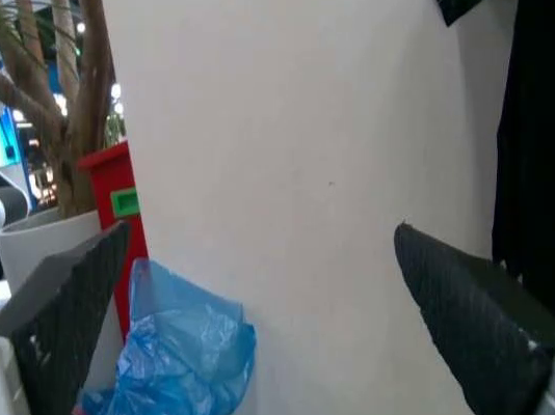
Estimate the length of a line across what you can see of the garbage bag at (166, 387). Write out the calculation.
True size ≈ 15.7 cm
Endpoints: (116, 371), (234, 409)
Size in the image = √((234 - 116)² + (409 - 371)²) = 124 px
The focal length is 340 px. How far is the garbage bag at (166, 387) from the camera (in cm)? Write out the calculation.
Depth = focal length × true size / size in the image = 340 × 15.7 / 124 = 43.0 cm
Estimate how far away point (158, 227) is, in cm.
48.8
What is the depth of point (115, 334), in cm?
74.4
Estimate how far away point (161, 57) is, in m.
0.440
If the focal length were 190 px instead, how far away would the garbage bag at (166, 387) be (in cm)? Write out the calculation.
Depth = focal length × true size / size in the image = 190 × 15.7 / 124 = 24.1 cm
